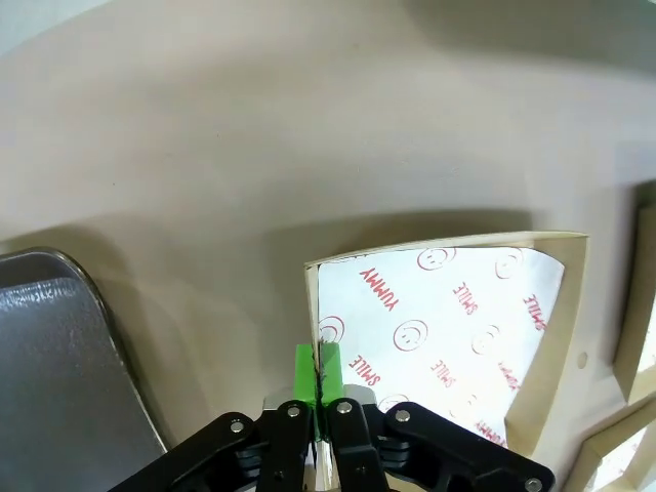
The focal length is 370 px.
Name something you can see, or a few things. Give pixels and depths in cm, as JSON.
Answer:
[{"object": "paper liner", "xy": [441, 319], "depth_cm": 16.6}]

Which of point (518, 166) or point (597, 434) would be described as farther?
point (597, 434)

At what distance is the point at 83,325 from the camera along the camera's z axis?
0.508 feet

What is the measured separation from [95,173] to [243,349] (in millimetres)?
106

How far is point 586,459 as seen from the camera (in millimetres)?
221

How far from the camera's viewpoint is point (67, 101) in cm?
12.9

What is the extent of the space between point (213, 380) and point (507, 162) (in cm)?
17.8

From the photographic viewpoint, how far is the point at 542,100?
15.0cm

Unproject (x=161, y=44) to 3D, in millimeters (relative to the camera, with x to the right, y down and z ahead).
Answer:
(-70, -87, 128)

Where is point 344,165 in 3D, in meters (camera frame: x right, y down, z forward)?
(0.007, -0.035, 0.150)

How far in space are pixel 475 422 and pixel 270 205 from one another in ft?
0.547

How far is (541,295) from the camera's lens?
0.169m

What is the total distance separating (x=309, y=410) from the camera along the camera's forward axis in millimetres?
102

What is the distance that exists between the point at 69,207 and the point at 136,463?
0.511 ft

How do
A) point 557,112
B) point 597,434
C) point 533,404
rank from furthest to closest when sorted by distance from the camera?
point 597,434
point 533,404
point 557,112

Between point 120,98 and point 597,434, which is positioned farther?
point 597,434

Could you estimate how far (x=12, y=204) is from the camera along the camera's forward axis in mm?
137

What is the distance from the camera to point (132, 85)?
0.131 meters
